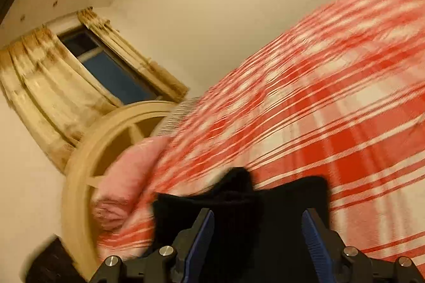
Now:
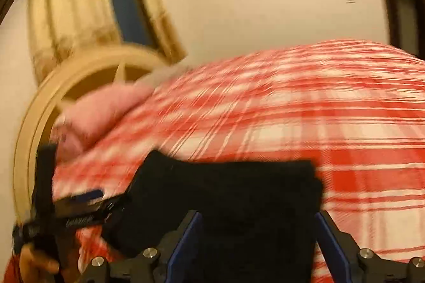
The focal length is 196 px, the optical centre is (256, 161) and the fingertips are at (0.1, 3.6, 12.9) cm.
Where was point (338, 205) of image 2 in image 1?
[348, 199]
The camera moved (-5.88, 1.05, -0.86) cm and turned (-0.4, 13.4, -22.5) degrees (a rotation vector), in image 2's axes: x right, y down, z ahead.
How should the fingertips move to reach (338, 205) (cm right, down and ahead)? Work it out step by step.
Same point in image 1: (348, 199)
Lens distortion: large, but it mostly cancels out here
Corrected for the turn = (348, 199) rotated by (0.4, -13.4, 22.5) degrees = (278, 217)
Parallax in x = 278 − 338 = -60 px
Pixels from centre = 278 − 256 = 22 px
Depth = (focal length × move right − pixels from centre × move ahead) ÷ parallax = (196 × (-5.88) − 22 × (-0.86)) ÷ (-60) = (-1152.48 − (-18.92)) ÷ (-60) = -1133.56 ÷ (-60) = 18.9 cm
Right of the camera ≈ 8.5 cm
Down from the camera ≈ 4.5 cm
From the fingertips = (right, down, depth) − fingertips = (8.5, 4.5, 18.9) − (0.1, 3.6, 12.9) = (8.4, 0.9, 6.0) cm
If I closed now, would that point be between the fingertips? no
